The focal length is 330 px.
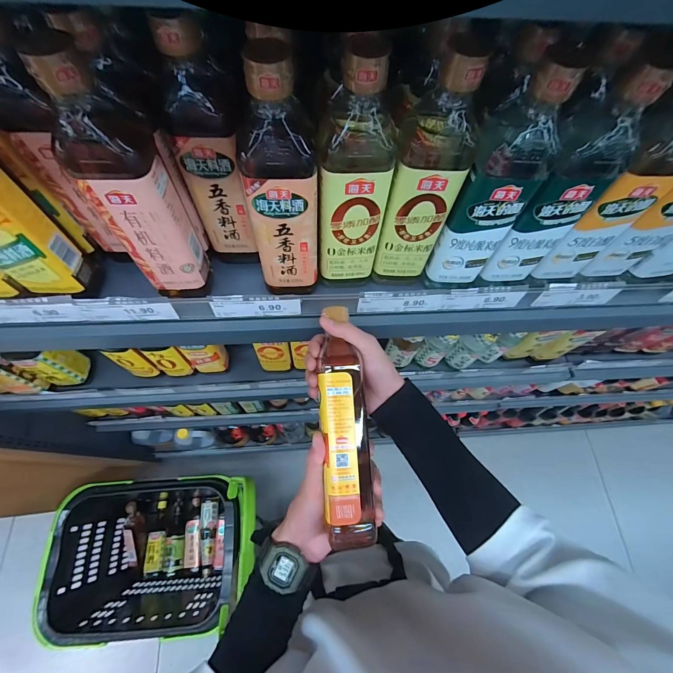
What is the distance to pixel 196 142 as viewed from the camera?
0.931 ft

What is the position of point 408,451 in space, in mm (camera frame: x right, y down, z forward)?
(84, 134, 385)

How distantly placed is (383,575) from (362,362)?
0.32m

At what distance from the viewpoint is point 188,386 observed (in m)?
0.66

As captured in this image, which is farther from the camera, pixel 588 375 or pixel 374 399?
pixel 588 375

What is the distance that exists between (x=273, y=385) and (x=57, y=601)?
2.963 ft

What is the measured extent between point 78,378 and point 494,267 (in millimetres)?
738

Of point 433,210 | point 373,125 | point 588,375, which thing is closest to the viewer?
point 373,125

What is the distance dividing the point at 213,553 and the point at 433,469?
1.12 metres

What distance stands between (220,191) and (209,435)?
1.04 m

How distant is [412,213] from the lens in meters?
0.32

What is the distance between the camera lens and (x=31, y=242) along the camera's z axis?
1.001ft

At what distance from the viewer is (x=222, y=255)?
1.392 ft

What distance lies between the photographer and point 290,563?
336 mm

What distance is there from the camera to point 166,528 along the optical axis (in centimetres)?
120.6

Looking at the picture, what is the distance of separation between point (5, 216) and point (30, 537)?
5.339 feet

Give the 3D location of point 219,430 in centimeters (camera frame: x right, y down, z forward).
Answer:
(-39.6, 31.9, 112.5)

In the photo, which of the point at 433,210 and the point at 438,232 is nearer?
the point at 433,210

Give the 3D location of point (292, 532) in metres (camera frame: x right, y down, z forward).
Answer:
(-0.046, 0.201, 0.342)

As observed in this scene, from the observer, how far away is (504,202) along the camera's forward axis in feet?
0.98

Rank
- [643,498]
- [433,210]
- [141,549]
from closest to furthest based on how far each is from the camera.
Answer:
[433,210], [141,549], [643,498]

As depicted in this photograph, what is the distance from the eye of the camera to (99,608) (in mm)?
988

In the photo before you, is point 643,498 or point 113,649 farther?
point 643,498
